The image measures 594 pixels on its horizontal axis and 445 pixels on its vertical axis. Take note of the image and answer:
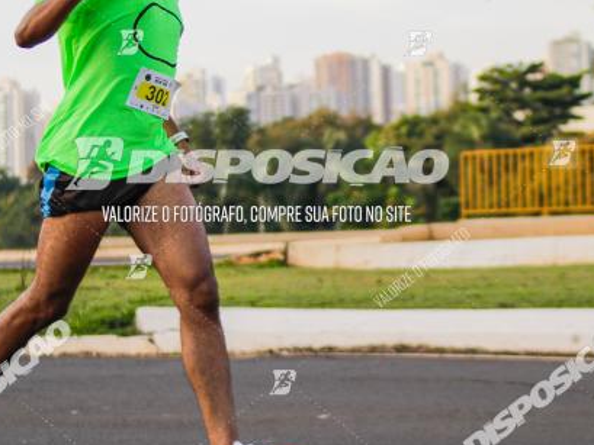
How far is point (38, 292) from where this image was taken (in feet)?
14.1

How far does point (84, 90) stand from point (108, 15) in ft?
0.81

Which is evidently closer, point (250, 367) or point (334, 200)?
point (250, 367)

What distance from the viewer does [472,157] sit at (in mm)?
21533

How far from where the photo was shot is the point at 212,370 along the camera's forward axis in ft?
14.1

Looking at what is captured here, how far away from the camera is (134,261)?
32.2 feet

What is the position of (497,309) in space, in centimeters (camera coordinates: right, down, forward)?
(177, 77, 1178)

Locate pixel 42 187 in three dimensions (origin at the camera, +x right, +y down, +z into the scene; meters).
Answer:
(-0.80, -0.11, 4.17)

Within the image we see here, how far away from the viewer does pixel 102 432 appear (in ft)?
21.8

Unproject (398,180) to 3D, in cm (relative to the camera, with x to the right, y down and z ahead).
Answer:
(189, -78, 2474)

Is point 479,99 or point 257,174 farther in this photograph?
point 479,99

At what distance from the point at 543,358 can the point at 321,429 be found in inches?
151

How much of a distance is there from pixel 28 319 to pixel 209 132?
62.3 feet

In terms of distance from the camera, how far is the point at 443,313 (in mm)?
11403

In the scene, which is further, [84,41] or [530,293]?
[530,293]

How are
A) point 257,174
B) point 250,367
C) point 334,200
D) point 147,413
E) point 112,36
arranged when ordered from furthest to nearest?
point 334,200
point 257,174
point 250,367
point 147,413
point 112,36

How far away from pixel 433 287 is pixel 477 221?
6206mm

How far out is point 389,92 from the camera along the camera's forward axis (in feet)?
259

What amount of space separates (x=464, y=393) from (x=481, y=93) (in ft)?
107

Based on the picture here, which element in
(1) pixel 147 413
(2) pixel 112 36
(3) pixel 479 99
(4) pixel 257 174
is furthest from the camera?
(3) pixel 479 99

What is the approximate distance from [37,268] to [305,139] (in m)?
24.5

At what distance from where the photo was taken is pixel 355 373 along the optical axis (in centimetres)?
928

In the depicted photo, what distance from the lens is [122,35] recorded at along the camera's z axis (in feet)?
13.4
